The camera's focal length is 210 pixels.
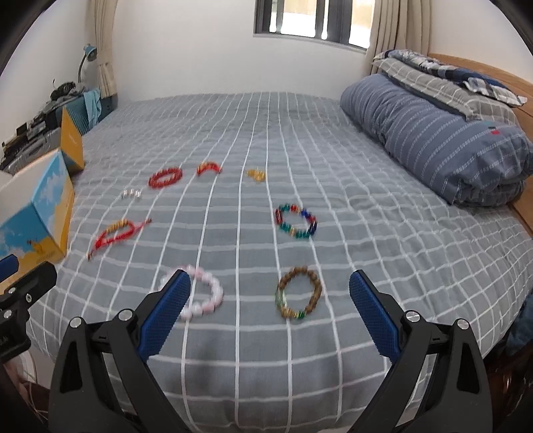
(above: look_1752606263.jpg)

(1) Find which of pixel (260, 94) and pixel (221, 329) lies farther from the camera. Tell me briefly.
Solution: My answer is pixel (260, 94).
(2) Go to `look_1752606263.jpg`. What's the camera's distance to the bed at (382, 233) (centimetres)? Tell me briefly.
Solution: Approximately 29.5 cm.
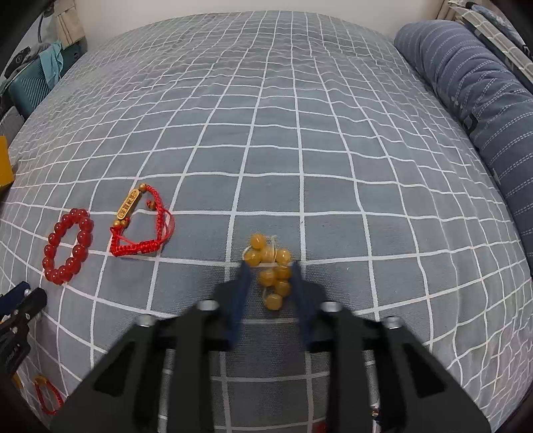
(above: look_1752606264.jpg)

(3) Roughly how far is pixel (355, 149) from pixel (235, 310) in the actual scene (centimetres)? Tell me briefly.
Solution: I'd say 19.2 cm.
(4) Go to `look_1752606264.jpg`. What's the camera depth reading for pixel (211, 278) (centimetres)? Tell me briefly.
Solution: Roughly 12.1 cm.
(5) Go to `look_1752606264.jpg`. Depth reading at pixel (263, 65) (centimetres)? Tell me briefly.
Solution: The depth is 30.5 cm.
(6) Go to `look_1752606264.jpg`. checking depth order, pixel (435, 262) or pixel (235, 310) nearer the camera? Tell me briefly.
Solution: Pixel (235, 310), it seems.
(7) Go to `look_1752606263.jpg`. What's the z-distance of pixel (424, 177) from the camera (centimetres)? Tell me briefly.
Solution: About 41.4 cm from the camera.
